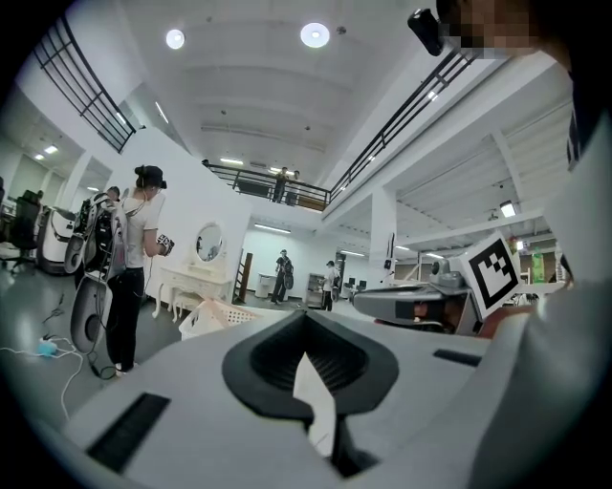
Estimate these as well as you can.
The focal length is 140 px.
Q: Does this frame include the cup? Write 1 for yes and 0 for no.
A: 0
